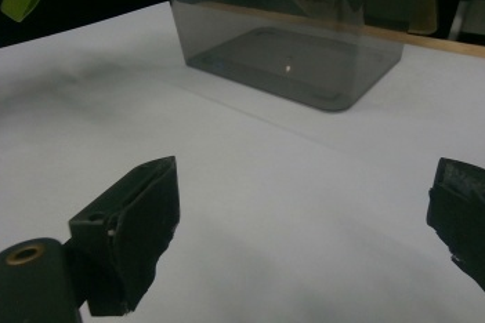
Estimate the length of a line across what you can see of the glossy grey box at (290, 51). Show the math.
Actual size ≈ 25.1 cm
Endpoints: (183, 51), (401, 51)
Size in pixels = 401 − 183 = 218 px
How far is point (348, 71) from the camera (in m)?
0.25
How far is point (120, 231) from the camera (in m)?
0.06
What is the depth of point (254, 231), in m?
0.18
